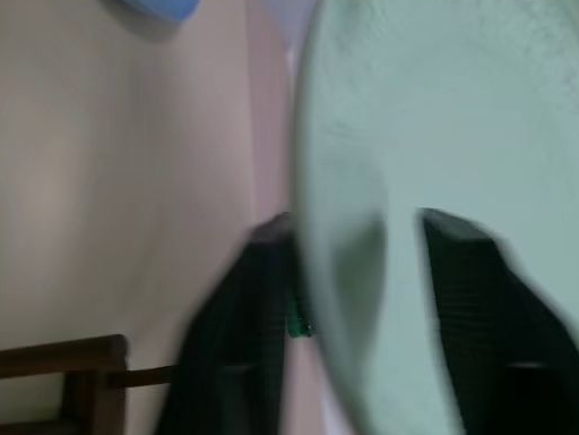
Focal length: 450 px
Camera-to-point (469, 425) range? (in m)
The camera depth at point (469, 425) is 0.075 metres.
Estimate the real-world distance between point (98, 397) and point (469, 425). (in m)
distance from point (98, 397) to point (469, 425) is roughly 0.198 metres
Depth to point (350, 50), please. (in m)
The range from the camera to point (350, 50) is 0.104 metres.
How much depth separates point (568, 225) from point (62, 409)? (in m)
Subtracting the depth of point (568, 225) from that of point (62, 409) gives 0.049 metres.
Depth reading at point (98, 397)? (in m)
The camera sees point (98, 397) at a depth of 0.222 metres.
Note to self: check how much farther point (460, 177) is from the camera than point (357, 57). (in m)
How much farther point (460, 177) is than point (357, 57) from the camera: 0.029 metres.
